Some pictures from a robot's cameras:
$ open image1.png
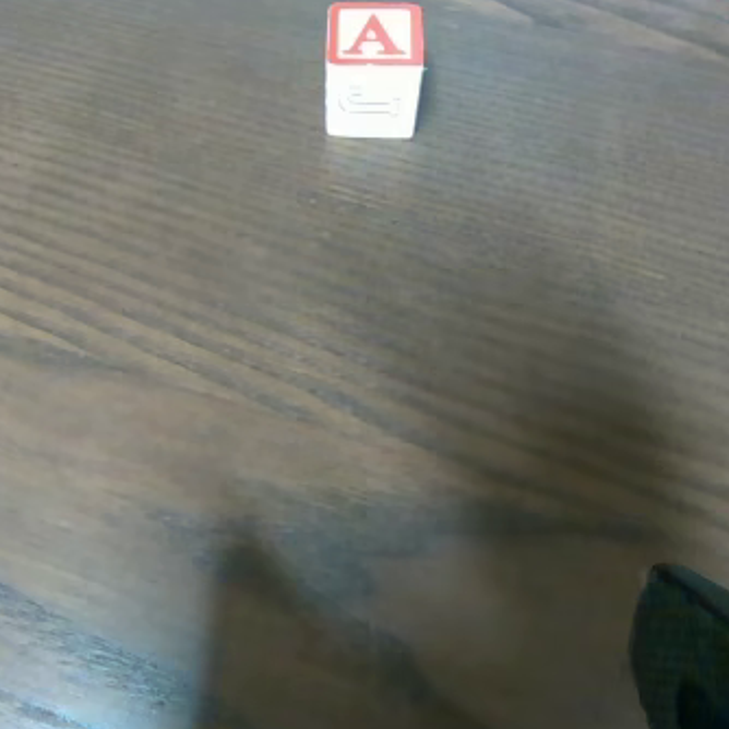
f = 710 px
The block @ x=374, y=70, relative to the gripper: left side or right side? Horizontally, the block @ x=374, y=70 is offset from the gripper to the right.
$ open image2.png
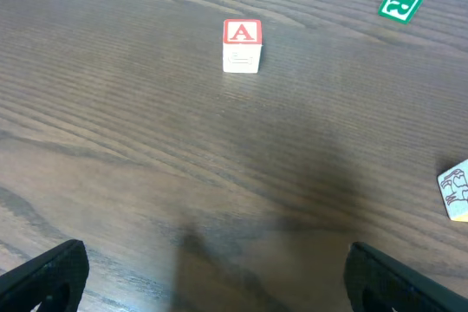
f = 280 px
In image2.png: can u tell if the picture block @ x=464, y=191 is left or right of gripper Aligning the TCP with the picture block @ x=464, y=191 requires a shift to the right.
